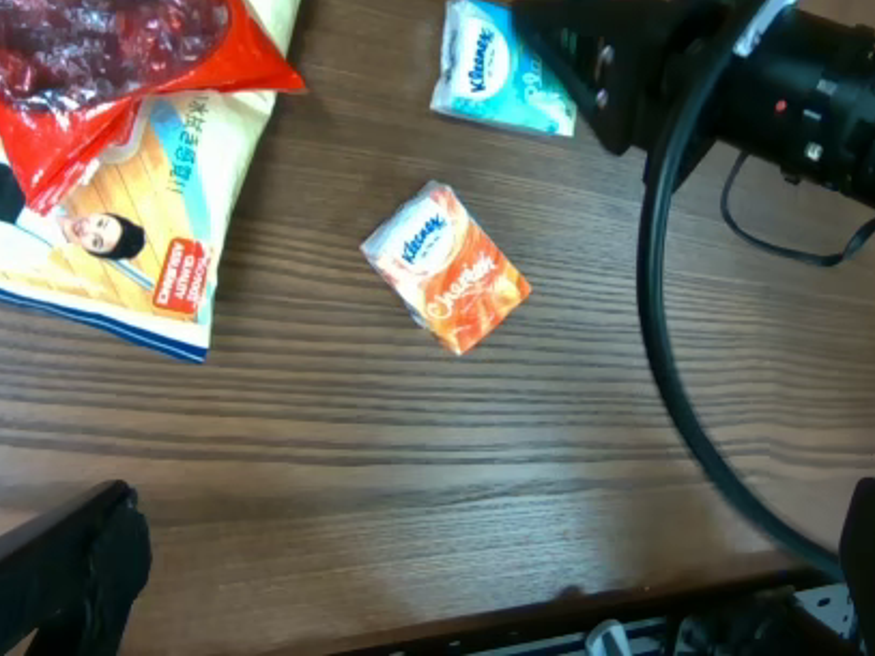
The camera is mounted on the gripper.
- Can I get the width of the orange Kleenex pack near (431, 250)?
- approx. 5.1 cm
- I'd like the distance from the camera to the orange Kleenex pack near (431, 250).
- approx. 32.9 cm
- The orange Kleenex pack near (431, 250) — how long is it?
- approx. 7.4 cm
